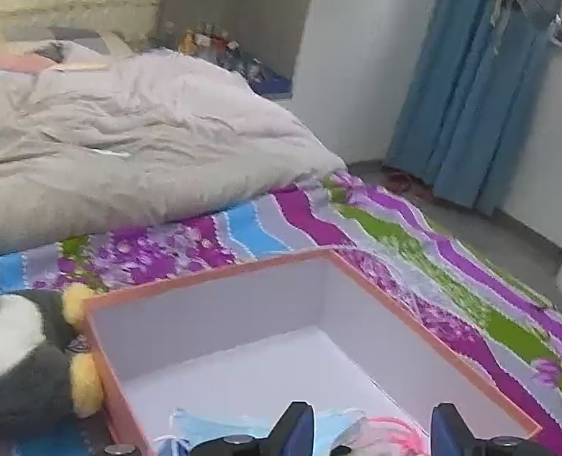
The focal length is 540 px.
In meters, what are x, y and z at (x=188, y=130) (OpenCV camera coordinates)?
(-0.195, -0.203, 1.097)

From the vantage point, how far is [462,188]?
244.7 centimetres

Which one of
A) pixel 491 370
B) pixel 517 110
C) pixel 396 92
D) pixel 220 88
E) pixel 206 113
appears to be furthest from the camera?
pixel 396 92

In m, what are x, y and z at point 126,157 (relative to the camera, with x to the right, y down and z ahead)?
(-0.278, -0.128, 0.933)

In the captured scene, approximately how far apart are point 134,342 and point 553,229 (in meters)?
2.248

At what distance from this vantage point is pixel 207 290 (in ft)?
1.937

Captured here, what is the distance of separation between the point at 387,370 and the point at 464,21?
7.084ft

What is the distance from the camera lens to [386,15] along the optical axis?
220.8 centimetres

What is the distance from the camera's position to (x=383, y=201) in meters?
1.088

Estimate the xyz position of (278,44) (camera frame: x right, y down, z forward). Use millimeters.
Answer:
(-28, -751, 2131)

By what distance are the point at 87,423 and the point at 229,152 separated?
0.645m

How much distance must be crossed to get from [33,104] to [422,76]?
1922 millimetres

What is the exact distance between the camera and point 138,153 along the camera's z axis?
0.964m

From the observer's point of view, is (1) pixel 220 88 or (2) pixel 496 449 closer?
(2) pixel 496 449

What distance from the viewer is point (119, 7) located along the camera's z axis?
1915 millimetres

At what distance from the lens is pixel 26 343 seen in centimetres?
47.6

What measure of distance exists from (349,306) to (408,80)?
6.967 feet

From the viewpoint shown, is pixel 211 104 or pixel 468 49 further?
pixel 468 49

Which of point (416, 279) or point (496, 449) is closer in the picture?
point (496, 449)

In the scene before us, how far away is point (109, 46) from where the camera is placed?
66.39 inches

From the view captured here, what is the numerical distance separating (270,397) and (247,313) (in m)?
0.105

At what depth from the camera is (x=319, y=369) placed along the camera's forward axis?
0.636 metres

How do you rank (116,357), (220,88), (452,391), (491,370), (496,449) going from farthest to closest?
(220,88) → (491,370) → (116,357) → (452,391) → (496,449)
